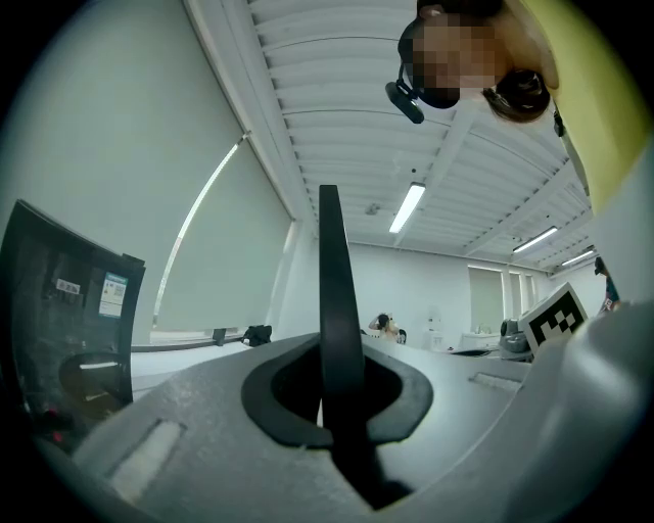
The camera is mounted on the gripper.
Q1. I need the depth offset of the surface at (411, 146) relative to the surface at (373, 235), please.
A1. -7.1 feet

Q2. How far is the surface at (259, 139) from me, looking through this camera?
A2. 4.4 feet

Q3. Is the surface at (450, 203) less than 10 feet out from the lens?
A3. yes

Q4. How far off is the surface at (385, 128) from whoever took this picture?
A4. 4.3 feet

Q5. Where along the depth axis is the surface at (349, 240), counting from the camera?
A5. 12.0 feet

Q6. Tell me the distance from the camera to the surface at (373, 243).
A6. 11.7 feet

